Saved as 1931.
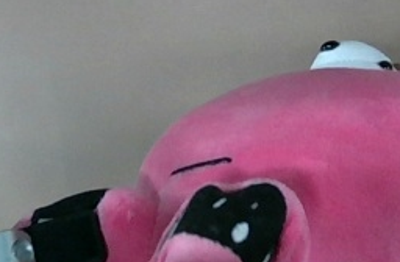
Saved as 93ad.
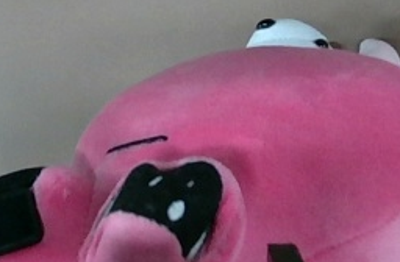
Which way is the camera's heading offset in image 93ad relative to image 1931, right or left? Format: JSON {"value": "right"}
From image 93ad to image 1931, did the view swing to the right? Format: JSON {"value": "no"}
